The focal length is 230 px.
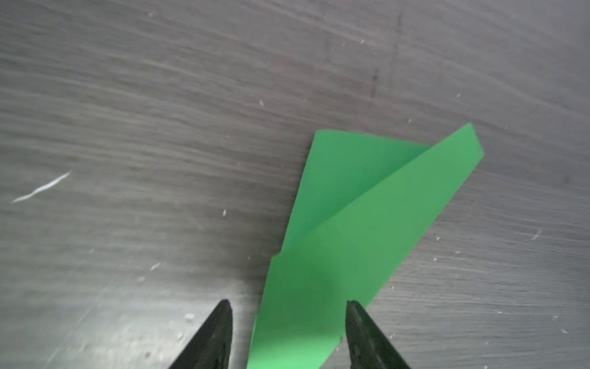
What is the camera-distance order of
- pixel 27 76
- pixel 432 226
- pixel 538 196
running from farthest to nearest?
pixel 538 196
pixel 432 226
pixel 27 76

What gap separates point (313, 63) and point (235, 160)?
75 millimetres

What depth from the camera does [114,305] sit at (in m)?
0.112

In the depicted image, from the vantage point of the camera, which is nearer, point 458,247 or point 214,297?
point 214,297

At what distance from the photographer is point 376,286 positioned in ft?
0.341

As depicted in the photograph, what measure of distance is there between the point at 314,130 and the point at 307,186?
0.115 ft

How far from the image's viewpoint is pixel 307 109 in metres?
0.140

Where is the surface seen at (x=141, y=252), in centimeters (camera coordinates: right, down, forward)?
(-7.9, 3.3, 11.5)

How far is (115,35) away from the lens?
112mm

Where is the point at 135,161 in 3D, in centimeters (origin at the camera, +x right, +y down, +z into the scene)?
(-8.2, -1.1, 11.4)

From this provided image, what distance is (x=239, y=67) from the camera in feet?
0.422

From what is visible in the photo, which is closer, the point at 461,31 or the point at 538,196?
the point at 461,31

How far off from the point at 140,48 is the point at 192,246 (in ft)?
0.330

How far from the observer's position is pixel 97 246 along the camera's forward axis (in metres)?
0.110

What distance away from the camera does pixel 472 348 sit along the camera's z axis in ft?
0.585

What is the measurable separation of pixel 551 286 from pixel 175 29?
1.124 ft

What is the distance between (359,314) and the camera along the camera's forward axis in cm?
8.1

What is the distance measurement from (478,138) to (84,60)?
10.20 inches

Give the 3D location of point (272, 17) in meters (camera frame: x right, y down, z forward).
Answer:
(-0.013, -0.094, 0.134)

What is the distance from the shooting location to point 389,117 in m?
0.157

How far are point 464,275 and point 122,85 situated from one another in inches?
9.96

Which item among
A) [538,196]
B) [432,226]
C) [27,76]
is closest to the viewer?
[27,76]
